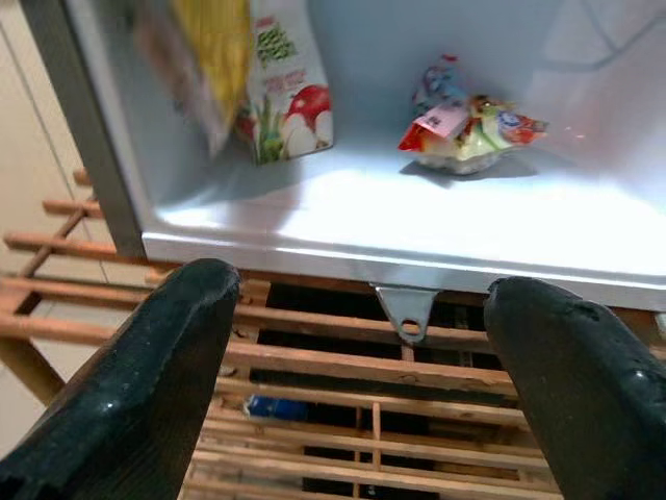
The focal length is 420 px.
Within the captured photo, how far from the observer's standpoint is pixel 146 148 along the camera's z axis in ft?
0.93

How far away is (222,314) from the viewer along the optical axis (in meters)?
0.09

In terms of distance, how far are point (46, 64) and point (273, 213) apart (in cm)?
16.7

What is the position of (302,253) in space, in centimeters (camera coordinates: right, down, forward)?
(-2.2, 0.6, 32.1)

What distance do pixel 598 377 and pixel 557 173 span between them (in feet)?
1.22

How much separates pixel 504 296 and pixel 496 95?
1.290 ft

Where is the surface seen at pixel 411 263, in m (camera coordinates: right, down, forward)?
(0.061, 0.013, 0.316)

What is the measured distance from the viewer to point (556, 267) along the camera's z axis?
30.5cm

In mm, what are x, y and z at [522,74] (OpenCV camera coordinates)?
(192, -171, 416)

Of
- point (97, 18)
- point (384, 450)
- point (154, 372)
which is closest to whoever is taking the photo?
point (154, 372)

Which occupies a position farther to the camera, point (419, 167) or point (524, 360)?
point (419, 167)

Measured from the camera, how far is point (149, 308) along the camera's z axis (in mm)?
71

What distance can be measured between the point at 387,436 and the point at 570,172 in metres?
0.31

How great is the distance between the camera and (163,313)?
2.77 inches

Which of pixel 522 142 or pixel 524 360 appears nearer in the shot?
pixel 524 360

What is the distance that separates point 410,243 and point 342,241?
5.0cm

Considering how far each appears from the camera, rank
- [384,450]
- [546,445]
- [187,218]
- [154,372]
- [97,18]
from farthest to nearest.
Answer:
[384,450]
[187,218]
[97,18]
[546,445]
[154,372]

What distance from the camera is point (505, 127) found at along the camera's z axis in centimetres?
39.0

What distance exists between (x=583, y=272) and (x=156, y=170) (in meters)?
0.32

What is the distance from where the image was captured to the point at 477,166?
0.38 metres

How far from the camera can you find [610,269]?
301 mm

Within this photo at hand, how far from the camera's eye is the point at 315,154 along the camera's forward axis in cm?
39.6

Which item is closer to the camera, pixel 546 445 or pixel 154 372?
pixel 154 372
